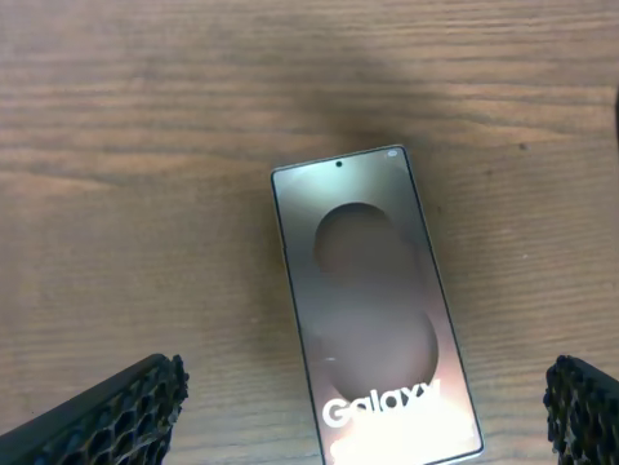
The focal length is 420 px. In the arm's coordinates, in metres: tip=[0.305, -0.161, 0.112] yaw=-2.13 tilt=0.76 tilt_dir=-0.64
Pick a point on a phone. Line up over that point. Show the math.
Phone: at (393, 408)
Spot straight below the gripper: (346, 371)
Offset right in the picture ≈ 0.022 m
Offset up in the picture ≈ -0.017 m
Picture right, in the arm's axes = (cos(yaw), sin(yaw)) = (cos(-2.13), sin(-2.13)) = (-0.531, -0.848)
Picture up, in the arm's axes = (-sin(yaw), cos(yaw)) = (0.848, -0.531)
Move = offset right · picture right + offset up · picture up = 0.022 · (-0.531, -0.848) + (-0.017) · (0.848, -0.531) = (-0.026, -0.010) m
Goal = tip + move = (0.305, -0.161) + (-0.026, -0.010) = (0.279, -0.171) m
Distance to move = √((-0.026)² + (-0.010)²) = 0.028 m
Lined up before the move (within 0.02 m)? 0.028 ≥ 0.02, so no
